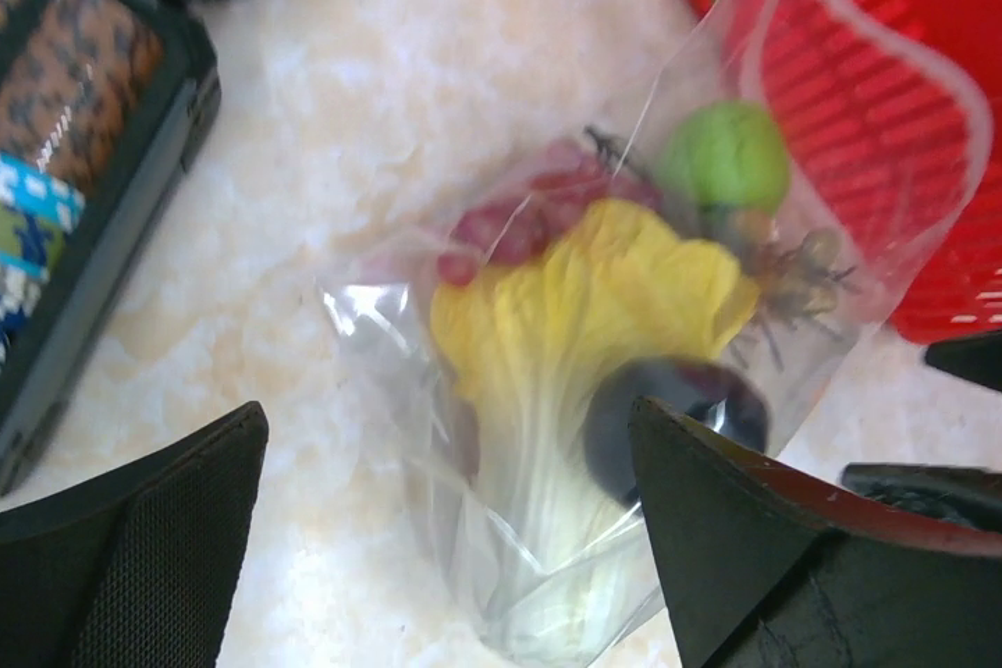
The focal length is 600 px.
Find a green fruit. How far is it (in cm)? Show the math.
Position in the image: (721, 163)
Edge pixels: (666, 146), (788, 161)
Span in the image = sqrt((788 - 666)**2 + (161 - 146)**2) = 123 px
True span ~ 6.3 cm
Distance = focal length * true span / span in the image = 600 * 6.3 / 123 = 30.7 cm
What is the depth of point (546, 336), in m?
0.237
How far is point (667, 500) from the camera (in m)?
0.123
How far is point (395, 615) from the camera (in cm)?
28.9
